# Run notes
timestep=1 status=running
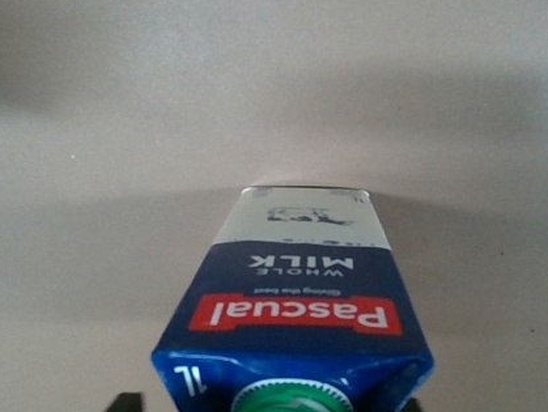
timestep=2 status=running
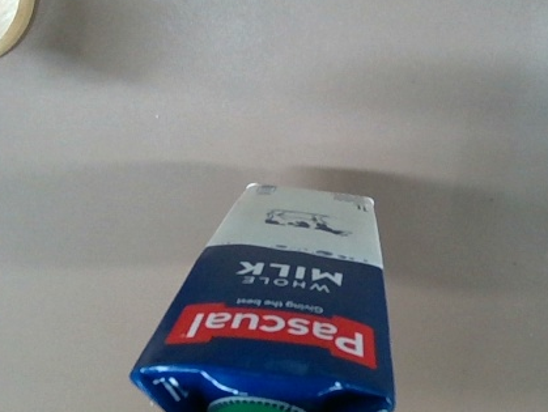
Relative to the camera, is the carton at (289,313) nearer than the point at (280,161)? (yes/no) yes
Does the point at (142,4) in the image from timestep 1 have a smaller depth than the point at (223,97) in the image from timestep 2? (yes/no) yes
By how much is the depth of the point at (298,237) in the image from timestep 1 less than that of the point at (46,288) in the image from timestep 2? 24.6 cm
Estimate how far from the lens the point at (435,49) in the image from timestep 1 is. 27.9 cm
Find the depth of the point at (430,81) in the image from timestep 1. 28.3 cm
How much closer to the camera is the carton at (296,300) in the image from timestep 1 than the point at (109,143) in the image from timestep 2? 25.6 cm
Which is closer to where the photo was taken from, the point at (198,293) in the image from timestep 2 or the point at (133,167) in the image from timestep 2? the point at (198,293) in the image from timestep 2
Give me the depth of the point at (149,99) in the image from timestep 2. 39.3 cm
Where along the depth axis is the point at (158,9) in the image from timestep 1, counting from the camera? 28.5 cm
